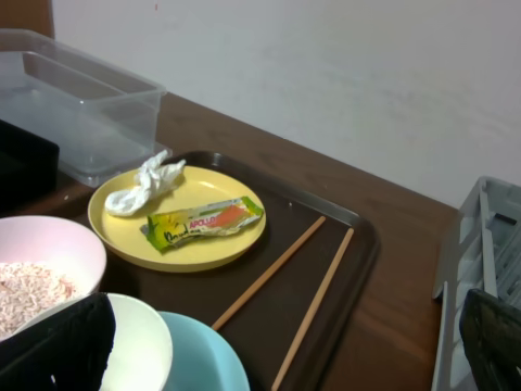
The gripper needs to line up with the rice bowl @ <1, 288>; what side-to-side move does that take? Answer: 0.205 m left
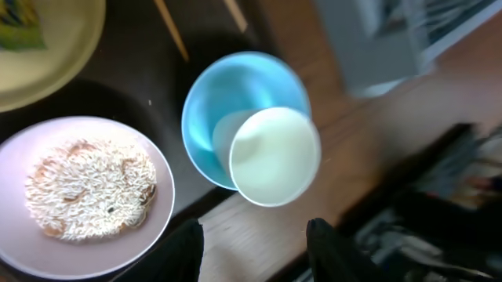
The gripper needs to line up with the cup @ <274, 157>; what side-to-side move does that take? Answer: 0.018 m right
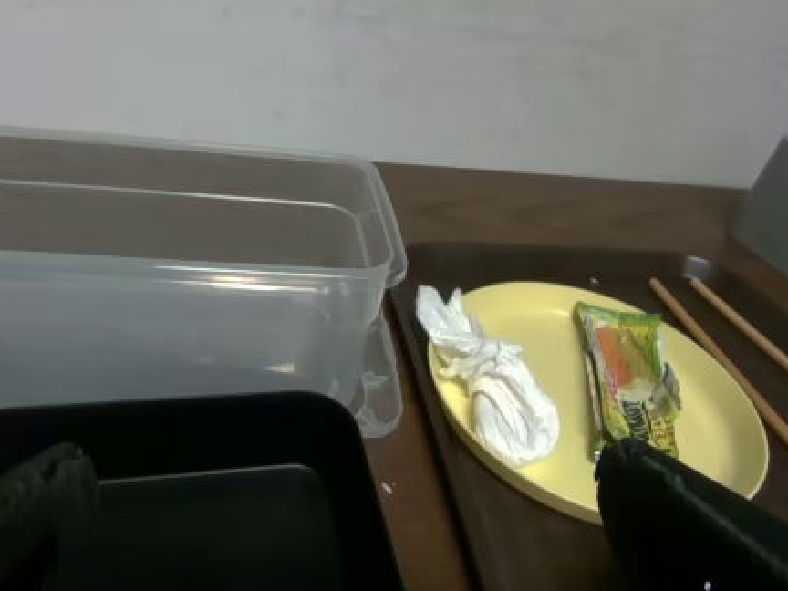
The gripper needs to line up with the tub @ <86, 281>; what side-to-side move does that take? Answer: 0.106 m left
